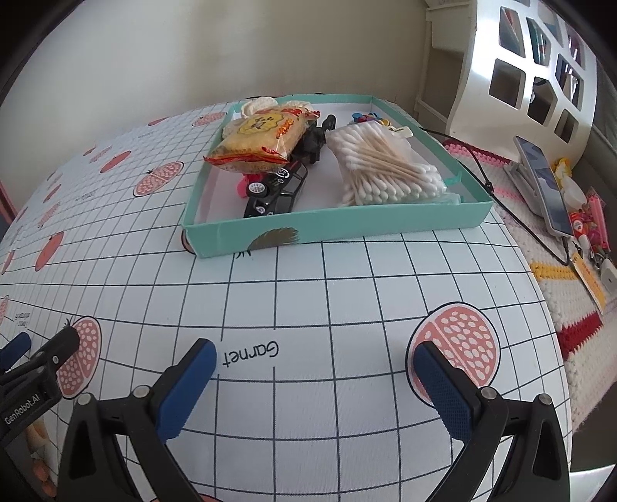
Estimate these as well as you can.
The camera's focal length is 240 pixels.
[request] Give the pixel coordinates of the teal box.
[reply] column 339, row 228
[request] At which pixel can you see the black toy car, and how far away, in cm?
[reply] column 278, row 189, 14 centimeters
[request] Which is the closer of the two, the spot at column 398, row 155 or the spot at column 423, row 423?
[reply] spot at column 423, row 423
[request] Camera distance of the spot at column 121, row 194 in cm? Roughly is fine. Number only.
[reply] 21
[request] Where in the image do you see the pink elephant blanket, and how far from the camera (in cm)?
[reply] No pink elephant blanket in view
